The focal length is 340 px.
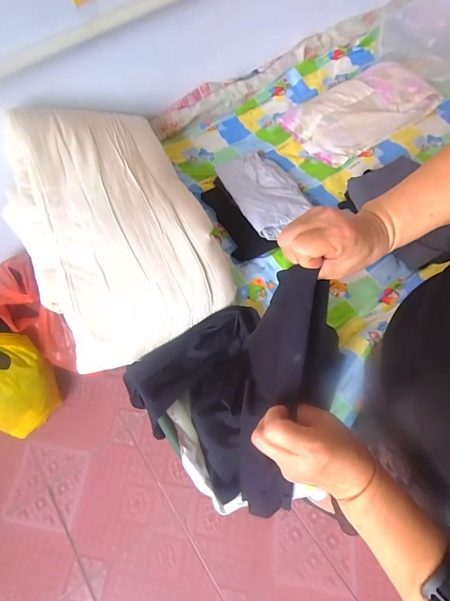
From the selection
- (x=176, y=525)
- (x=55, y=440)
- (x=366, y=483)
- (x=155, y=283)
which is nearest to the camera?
(x=366, y=483)

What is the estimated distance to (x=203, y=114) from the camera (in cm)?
110.6

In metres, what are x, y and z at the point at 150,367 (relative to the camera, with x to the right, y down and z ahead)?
(-0.154, 0.139, 0.692)

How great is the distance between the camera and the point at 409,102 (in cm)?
108.7

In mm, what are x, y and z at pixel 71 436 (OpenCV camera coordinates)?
(-530, 469, 1152)

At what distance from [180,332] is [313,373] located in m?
0.300

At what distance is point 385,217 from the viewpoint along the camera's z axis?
320mm

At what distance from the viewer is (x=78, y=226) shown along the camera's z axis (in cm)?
72.0

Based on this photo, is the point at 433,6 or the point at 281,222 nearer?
the point at 281,222

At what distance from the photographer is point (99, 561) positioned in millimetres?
995

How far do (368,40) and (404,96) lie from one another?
0.337 m

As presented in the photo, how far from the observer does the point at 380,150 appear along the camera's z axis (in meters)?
1.040

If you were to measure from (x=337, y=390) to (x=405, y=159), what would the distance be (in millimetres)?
724

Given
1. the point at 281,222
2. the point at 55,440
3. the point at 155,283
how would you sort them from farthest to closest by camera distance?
the point at 55,440
the point at 281,222
the point at 155,283

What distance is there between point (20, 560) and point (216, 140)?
1.410 metres

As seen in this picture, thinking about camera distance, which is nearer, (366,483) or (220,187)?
(366,483)

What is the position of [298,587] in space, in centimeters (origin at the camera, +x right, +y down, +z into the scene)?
(21.5, 83.5, 96.8)

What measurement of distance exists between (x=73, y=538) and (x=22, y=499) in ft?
0.692

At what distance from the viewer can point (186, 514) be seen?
1038mm

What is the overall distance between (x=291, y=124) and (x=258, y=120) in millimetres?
129

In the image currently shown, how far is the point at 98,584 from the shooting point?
0.965 metres

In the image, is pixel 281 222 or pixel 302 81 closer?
pixel 281 222

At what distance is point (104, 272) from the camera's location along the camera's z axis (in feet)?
2.184
